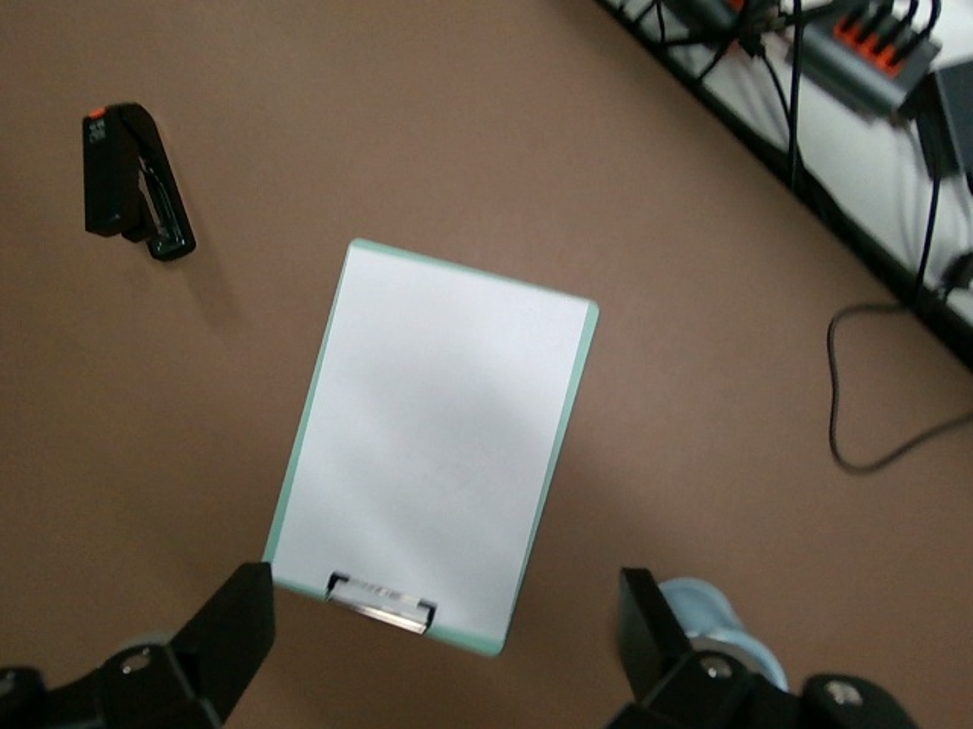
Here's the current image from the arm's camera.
In this photo, the way the black stapler at column 134, row 179 must go, left or right, to reach the clipboard at column 432, row 450 is right.
In image terms, the vertical direction the black stapler at column 134, row 179 must move to reach the clipboard at column 432, row 450 is down.
